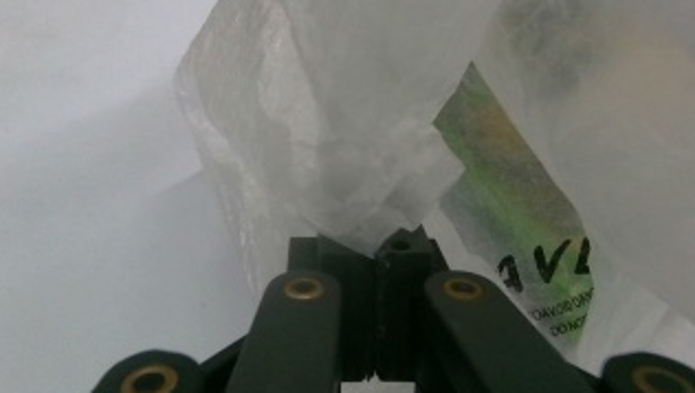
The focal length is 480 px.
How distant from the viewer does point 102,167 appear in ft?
0.623

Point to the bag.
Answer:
(372, 84)

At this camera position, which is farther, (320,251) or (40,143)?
(40,143)

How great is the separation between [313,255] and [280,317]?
0.084 feet

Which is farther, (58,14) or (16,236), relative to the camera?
(58,14)

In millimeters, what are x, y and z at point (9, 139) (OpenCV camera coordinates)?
(-143, -24, 190)

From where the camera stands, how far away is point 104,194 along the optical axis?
0.184m

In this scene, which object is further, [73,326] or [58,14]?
[58,14]

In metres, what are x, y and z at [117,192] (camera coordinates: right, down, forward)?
(-0.093, -0.002, 0.186)

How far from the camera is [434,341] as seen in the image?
0.070 metres

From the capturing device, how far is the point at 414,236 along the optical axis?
0.297ft

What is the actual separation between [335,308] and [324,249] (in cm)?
2.0

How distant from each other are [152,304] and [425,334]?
12.2 centimetres

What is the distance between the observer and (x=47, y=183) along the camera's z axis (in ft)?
0.598

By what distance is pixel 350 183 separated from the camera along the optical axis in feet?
0.306

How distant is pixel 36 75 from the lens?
0.210m

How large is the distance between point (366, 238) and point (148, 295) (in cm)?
11.0

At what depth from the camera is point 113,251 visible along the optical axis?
17.2 cm
